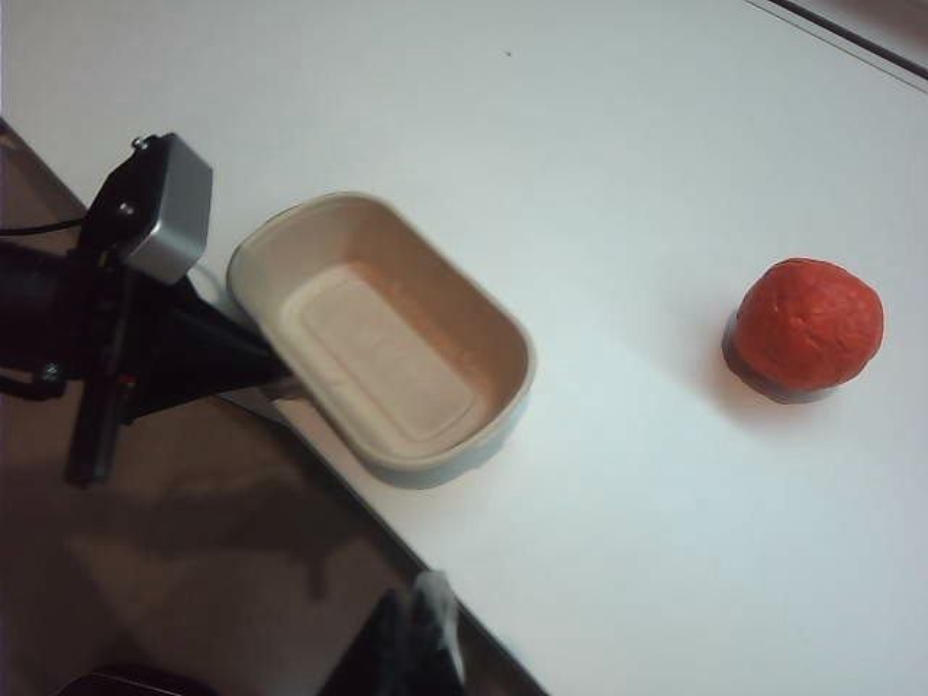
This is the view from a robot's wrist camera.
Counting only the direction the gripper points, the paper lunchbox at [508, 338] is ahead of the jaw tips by 27 centimeters.
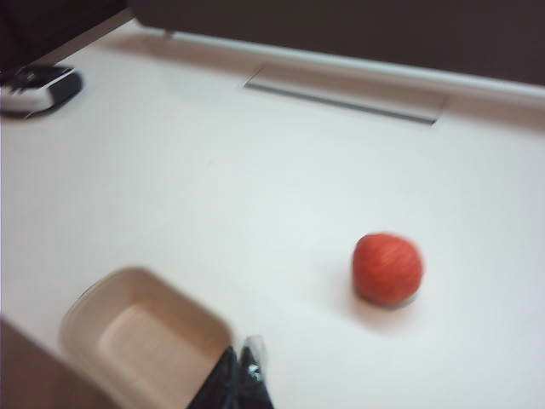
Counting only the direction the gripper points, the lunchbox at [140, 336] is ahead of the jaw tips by 22 centimeters.
